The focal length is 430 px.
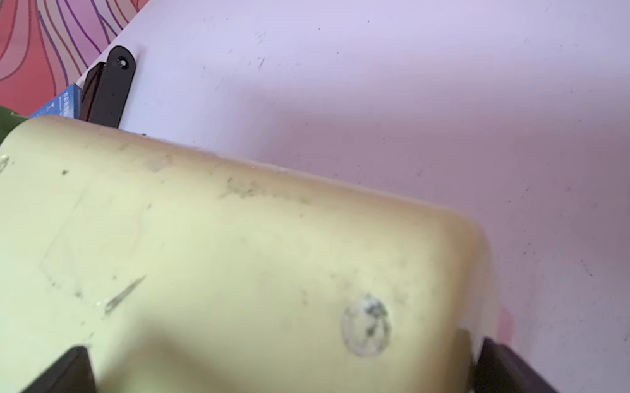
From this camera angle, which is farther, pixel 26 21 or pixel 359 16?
pixel 26 21

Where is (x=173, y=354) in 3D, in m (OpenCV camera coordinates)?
(-0.031, 0.031, 0.097)

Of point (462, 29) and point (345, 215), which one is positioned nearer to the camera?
point (345, 215)

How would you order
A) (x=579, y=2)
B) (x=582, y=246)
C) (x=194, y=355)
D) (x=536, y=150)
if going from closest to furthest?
(x=194, y=355) → (x=582, y=246) → (x=536, y=150) → (x=579, y=2)

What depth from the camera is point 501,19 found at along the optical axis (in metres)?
0.380

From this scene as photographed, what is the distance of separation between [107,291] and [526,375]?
95mm

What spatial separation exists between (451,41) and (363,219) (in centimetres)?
34.6

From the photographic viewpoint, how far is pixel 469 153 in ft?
1.121

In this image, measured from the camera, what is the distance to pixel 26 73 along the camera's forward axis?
0.625 meters

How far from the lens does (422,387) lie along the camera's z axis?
0.081 meters

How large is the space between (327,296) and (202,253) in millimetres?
33

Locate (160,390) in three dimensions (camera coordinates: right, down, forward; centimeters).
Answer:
(-3.3, 3.7, 9.5)

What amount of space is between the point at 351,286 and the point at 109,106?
0.535 m

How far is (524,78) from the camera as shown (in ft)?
1.143

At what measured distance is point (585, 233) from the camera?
29.2 cm

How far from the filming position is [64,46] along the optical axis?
64.4 centimetres

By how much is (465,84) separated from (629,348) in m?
0.205

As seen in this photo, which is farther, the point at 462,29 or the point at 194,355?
the point at 462,29

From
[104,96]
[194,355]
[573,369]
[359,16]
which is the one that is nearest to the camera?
[194,355]

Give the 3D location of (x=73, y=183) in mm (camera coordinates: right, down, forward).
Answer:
(-77, -4, 132)

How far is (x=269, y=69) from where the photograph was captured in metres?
0.469

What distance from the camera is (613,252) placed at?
11.07 inches

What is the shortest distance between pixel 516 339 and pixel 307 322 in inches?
9.35
